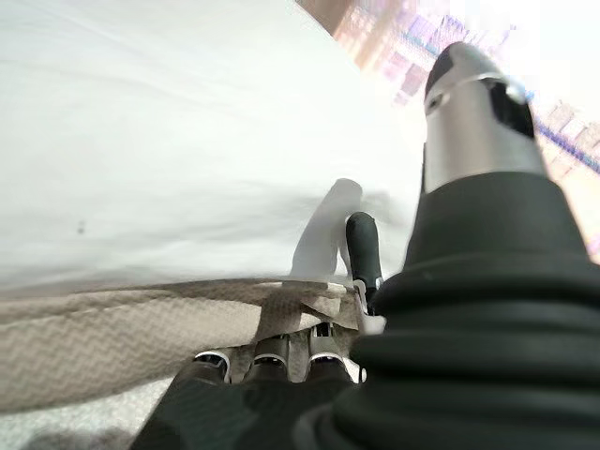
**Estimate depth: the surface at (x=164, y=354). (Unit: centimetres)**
The surface at (x=164, y=354) sits about 9.1 centimetres away.

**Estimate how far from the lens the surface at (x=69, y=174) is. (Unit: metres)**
Its depth is about 0.113 metres.

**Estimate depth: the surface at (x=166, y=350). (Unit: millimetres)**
I'd say 92 millimetres.

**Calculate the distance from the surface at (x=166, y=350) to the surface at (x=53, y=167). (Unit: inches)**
Somewhere around 3.3 inches.

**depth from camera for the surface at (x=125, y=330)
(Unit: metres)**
It's 0.088 metres away.

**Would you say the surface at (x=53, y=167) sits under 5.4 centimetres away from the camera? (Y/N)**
N

